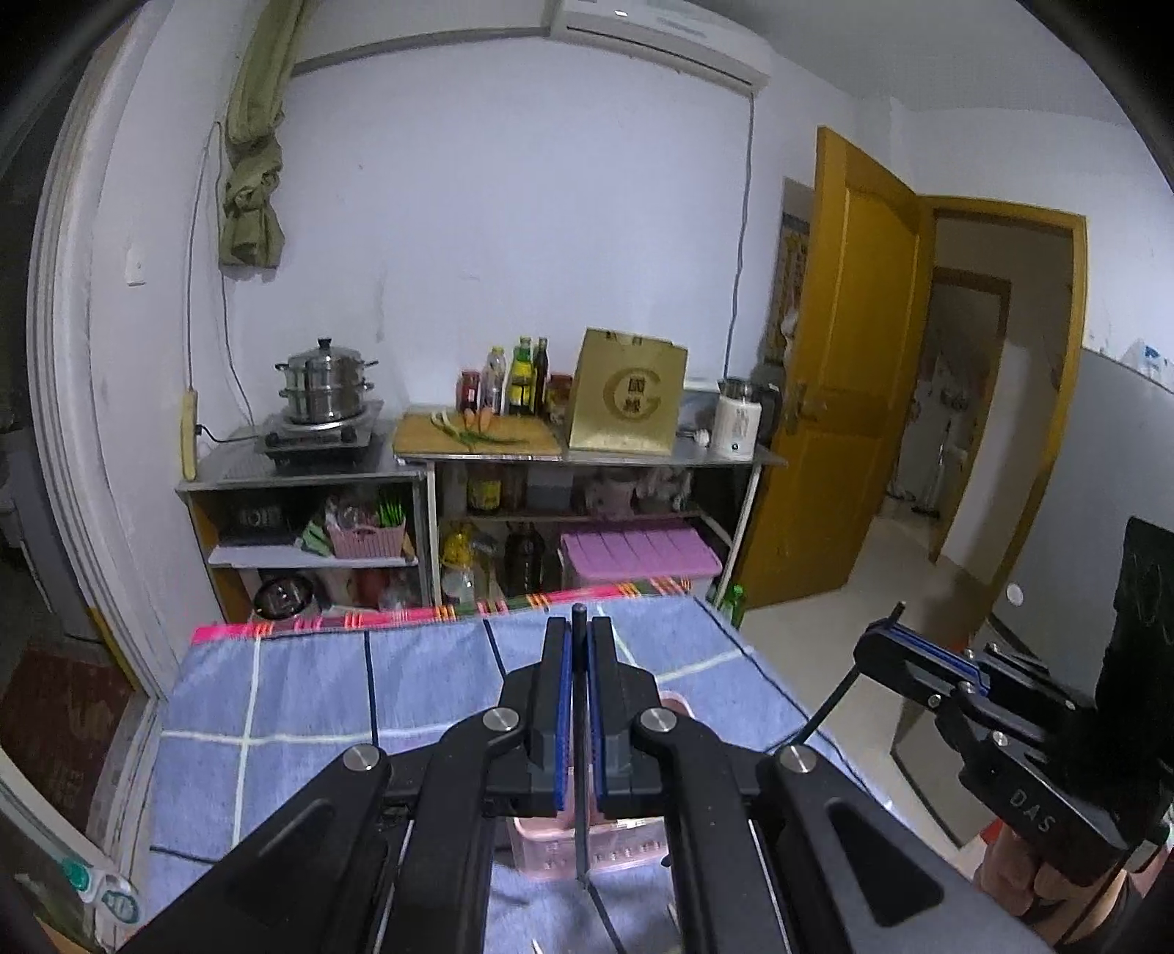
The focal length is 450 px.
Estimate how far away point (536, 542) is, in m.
1.68
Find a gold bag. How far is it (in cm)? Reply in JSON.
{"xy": [629, 379], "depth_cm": 113.3}
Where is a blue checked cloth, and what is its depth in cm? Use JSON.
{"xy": [258, 713], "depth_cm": 37.8}
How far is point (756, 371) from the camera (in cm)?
173.6
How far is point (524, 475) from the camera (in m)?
1.53
